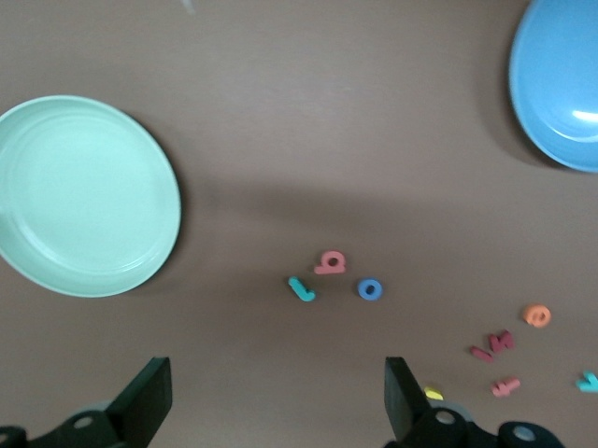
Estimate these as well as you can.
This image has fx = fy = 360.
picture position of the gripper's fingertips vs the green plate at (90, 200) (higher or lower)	Lower.
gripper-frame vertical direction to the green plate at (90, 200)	Up.
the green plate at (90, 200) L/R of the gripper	Left.
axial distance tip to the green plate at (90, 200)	21.0 cm.
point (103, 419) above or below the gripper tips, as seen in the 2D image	Below.
